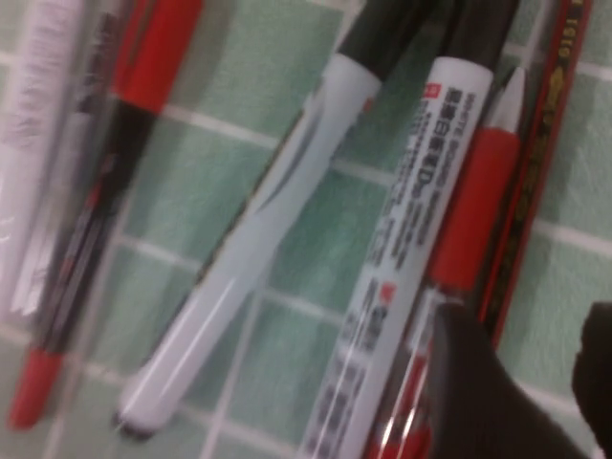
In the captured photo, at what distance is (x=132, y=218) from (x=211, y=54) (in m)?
0.055

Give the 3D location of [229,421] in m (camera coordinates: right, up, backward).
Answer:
(-0.021, -0.056, -0.176)

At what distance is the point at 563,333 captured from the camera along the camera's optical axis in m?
0.157

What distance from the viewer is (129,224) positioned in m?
0.178

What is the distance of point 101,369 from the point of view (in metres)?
0.181

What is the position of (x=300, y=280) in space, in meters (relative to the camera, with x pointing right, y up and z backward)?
(0.001, -0.013, -0.169)

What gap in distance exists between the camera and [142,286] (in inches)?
7.02

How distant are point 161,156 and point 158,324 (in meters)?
0.052

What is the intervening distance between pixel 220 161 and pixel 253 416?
0.253 ft

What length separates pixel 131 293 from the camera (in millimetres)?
179

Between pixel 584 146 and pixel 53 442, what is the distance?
181mm

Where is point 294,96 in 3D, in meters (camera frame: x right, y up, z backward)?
(-0.001, 0.040, -0.167)

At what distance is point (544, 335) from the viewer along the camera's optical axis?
6.23 inches

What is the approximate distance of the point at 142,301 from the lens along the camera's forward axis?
0.585 ft

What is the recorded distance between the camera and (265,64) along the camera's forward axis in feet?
0.554

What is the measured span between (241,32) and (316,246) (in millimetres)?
67

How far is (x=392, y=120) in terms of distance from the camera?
0.534 ft
